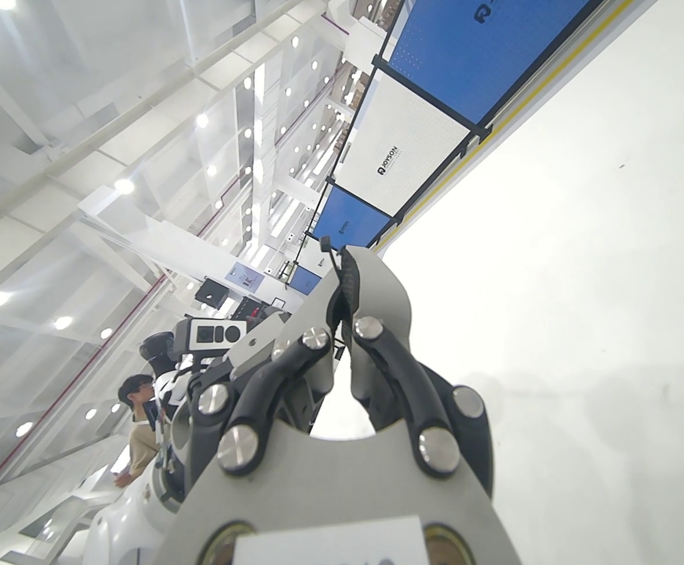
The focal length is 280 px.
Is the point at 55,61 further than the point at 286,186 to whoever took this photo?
No

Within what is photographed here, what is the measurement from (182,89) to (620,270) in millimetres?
7776

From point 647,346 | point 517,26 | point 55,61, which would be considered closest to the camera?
point 647,346

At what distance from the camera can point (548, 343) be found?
19.4cm

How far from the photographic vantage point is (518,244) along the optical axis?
27.2 cm

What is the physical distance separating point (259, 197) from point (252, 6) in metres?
4.94

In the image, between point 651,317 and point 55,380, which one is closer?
point 651,317

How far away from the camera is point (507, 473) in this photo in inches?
7.02

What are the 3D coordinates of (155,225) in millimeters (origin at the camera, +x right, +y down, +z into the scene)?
(-3827, -1209, 5378)

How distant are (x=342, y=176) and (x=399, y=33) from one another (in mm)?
1445

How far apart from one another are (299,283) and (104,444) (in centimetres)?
718.0

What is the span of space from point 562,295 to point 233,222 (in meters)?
8.70

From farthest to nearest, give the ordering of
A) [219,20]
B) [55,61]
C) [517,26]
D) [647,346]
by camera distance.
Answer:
[219,20] → [55,61] → [517,26] → [647,346]

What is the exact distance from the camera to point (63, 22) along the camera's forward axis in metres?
3.98

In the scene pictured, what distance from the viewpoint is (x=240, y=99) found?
6953 mm

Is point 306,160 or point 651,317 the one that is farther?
point 306,160

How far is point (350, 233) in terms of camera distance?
3.87 meters

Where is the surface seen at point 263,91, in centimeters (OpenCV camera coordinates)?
(-213.3, -530.9, 693.1)

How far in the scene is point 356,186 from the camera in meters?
3.13

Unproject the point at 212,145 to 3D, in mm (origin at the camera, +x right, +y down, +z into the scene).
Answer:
(-3433, -3710, 6833)

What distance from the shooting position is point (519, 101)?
178.3cm

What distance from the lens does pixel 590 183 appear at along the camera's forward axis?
0.732 feet

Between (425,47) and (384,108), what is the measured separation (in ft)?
1.76
